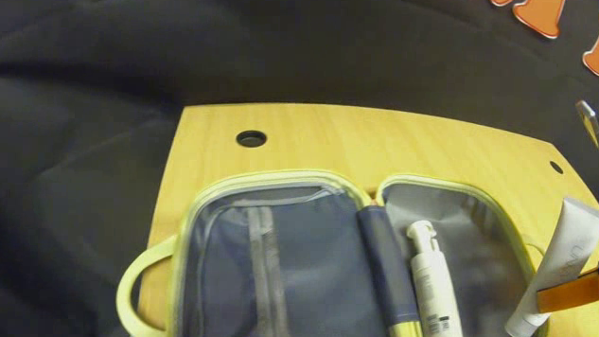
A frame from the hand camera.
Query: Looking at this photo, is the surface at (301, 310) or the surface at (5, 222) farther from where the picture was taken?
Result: the surface at (5, 222)
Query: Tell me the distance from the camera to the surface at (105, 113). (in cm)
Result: 56.7 centimetres
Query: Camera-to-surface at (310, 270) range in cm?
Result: 32.1 centimetres
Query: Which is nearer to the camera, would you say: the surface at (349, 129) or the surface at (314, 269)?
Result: the surface at (314, 269)
